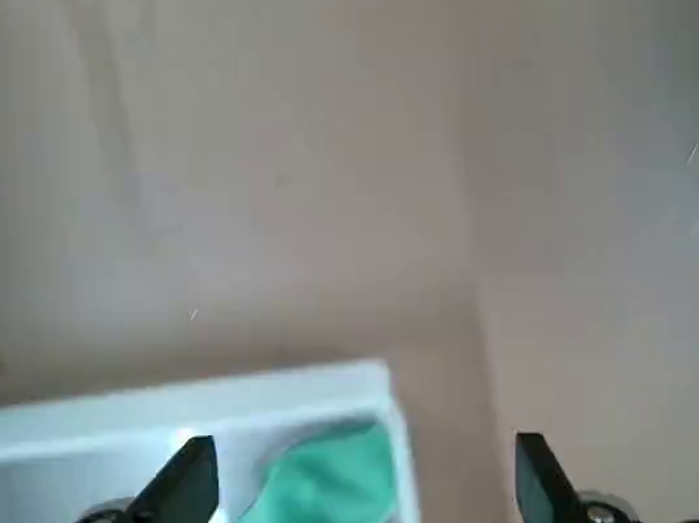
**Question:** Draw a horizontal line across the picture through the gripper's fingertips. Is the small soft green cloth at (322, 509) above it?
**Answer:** no

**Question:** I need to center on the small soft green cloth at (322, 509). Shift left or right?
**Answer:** left

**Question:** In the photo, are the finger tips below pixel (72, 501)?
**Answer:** no

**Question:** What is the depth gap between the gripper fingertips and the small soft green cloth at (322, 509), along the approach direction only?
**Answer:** roughly 15.1 centimeters

